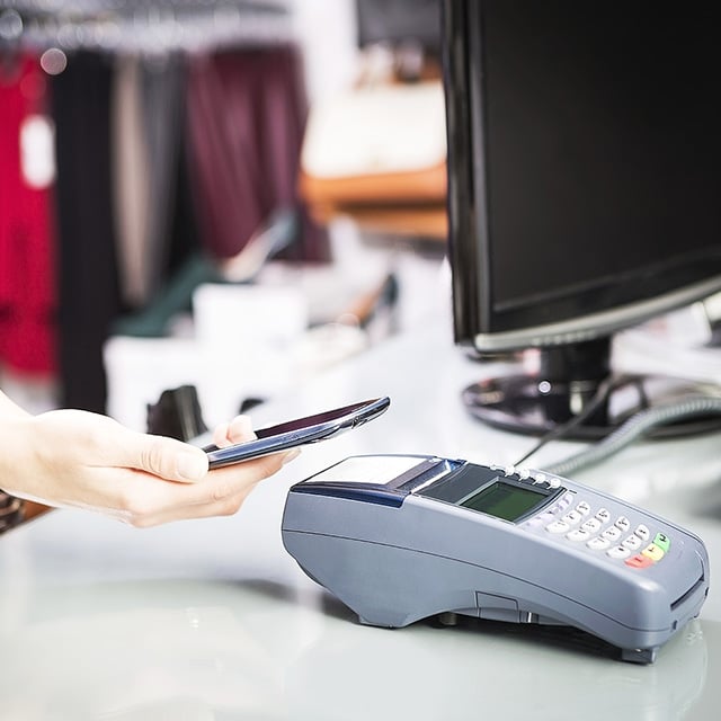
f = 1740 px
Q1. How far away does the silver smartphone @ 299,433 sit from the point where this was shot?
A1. about 0.83 m

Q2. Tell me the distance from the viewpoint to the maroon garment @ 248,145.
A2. about 3.79 m

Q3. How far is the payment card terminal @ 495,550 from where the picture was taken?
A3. about 0.82 m

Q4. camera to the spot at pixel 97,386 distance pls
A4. about 3.66 m

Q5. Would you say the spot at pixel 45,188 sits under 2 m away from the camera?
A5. no

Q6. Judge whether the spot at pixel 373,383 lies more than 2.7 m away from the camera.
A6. no

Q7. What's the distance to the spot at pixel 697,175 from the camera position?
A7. about 1.34 m

